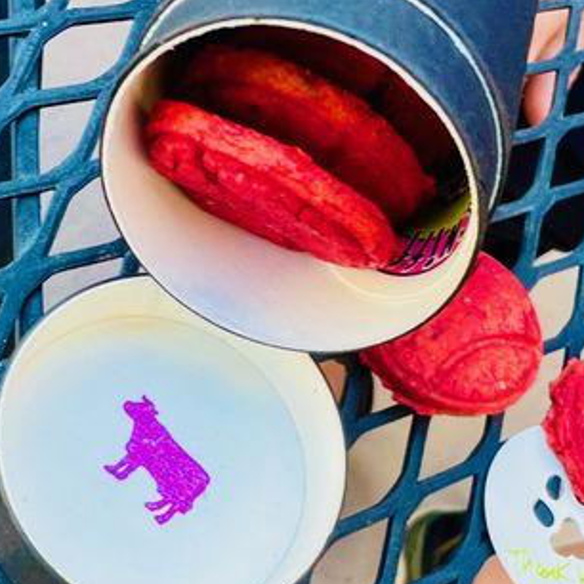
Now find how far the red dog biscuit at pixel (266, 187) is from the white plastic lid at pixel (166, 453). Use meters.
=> about 0.071 meters
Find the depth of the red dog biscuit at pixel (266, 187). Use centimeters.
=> about 31.1 centimeters
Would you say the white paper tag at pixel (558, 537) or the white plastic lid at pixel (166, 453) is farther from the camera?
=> the white paper tag
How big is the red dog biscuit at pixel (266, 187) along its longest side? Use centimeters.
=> about 5.7 centimeters
